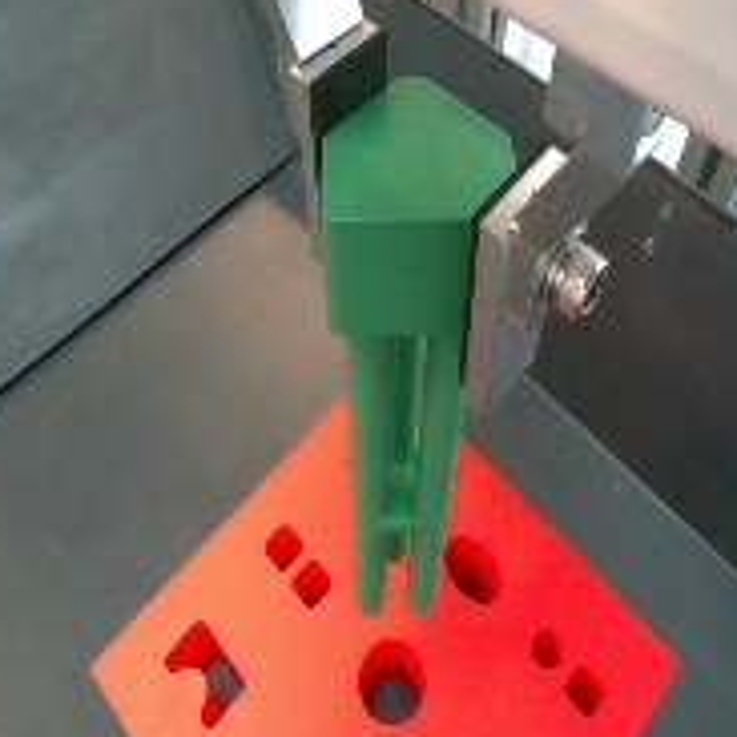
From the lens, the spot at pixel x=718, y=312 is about 35.6 centimeters away.
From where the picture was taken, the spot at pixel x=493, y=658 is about 33.6 centimeters away.
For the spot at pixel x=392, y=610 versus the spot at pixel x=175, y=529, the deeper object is the spot at pixel x=175, y=529.
